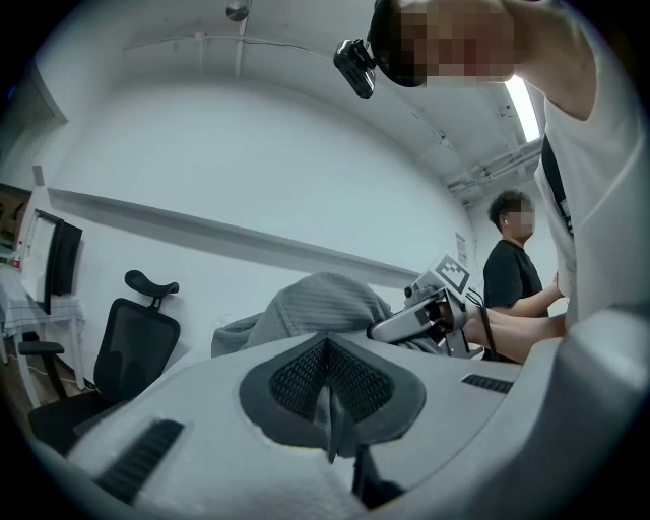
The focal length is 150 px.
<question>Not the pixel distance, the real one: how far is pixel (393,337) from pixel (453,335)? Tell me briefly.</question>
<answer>Looks like 9.5 cm.</answer>
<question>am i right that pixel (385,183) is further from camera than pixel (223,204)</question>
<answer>yes</answer>
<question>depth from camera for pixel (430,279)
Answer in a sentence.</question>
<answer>The depth is 19.6 cm.</answer>
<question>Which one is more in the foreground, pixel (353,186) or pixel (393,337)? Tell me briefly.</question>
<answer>Going with pixel (393,337).</answer>
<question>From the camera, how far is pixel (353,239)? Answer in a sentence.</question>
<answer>I'd estimate 104.1 cm.</answer>
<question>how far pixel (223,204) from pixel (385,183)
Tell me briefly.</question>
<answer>roughly 131.8 cm</answer>
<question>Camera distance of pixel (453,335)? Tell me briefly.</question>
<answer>Close to 15.9 cm.</answer>
